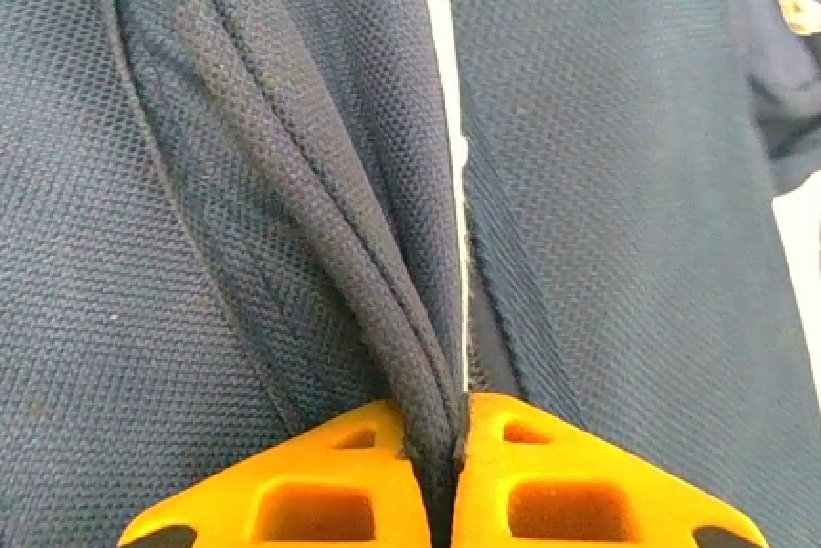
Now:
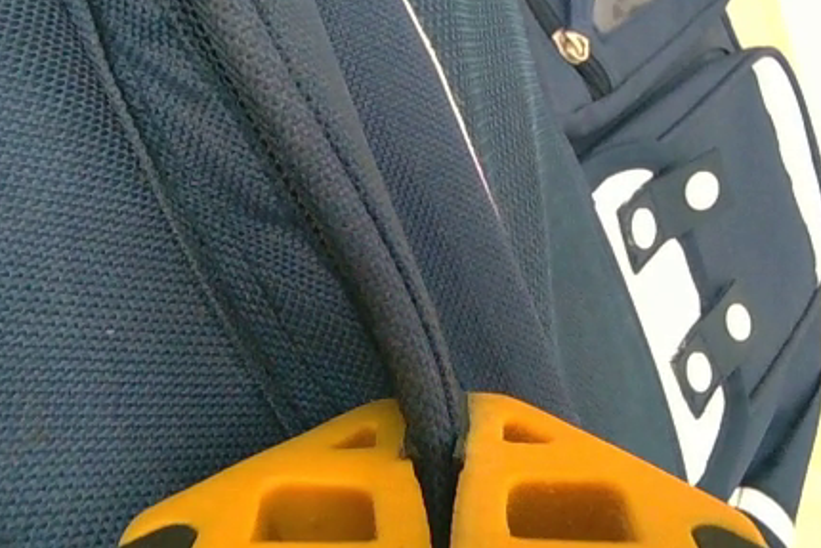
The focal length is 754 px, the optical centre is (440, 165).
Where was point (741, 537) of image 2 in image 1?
on the gripper
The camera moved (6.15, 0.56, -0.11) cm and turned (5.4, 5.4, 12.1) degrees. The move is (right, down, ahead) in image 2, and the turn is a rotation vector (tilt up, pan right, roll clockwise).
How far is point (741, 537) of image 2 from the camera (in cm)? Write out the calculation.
Match in image 1: it moves with the camera, so can't triangulate
Estimated depth: about 6.1 cm
